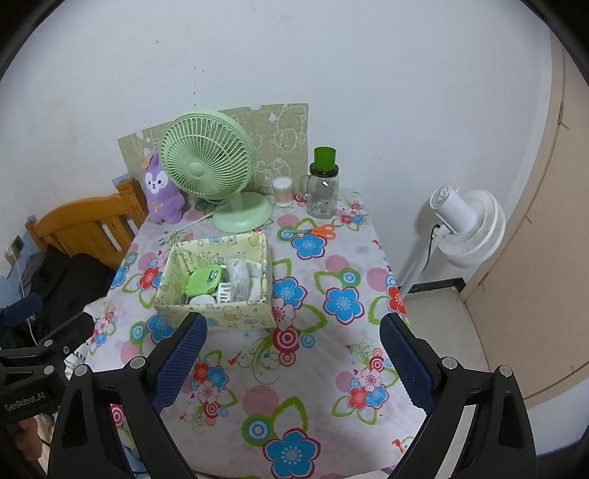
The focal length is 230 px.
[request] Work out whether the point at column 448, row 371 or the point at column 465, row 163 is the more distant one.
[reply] The point at column 465, row 163 lies farther out.
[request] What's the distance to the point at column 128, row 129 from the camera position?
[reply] The depth is 19.0 inches.
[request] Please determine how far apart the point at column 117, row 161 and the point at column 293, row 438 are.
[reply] Somewhere around 34.7 inches.
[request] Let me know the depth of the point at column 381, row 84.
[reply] Its depth is about 18.0 inches.
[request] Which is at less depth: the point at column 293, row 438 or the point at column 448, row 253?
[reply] The point at column 293, row 438, it seems.
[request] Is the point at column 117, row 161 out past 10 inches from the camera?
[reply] yep
